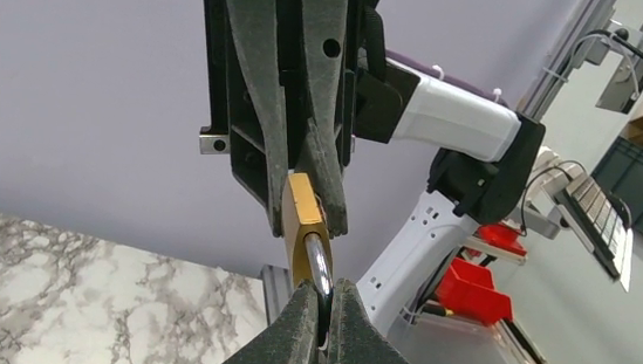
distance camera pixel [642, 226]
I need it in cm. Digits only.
234.5
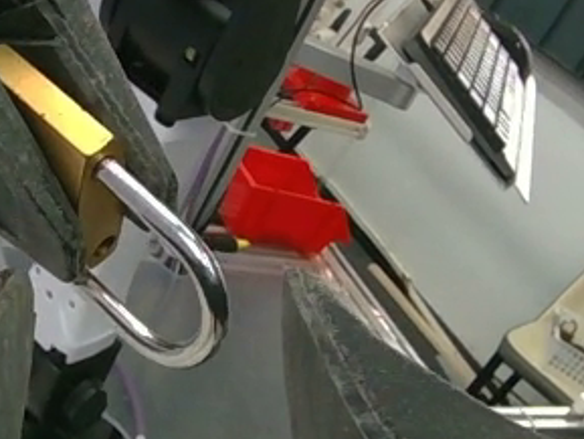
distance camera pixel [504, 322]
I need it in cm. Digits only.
274.6
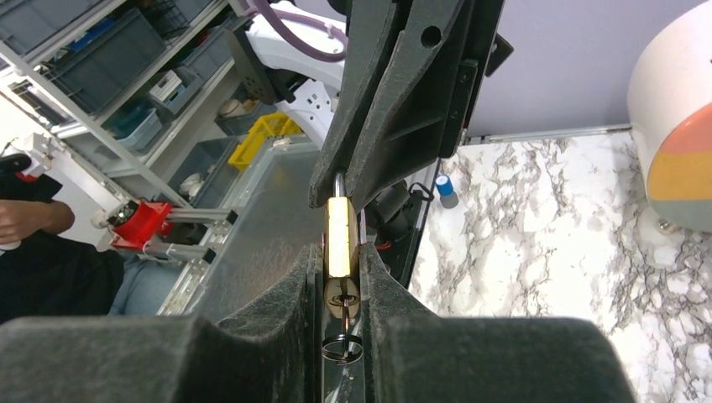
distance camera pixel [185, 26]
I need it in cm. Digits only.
218.7
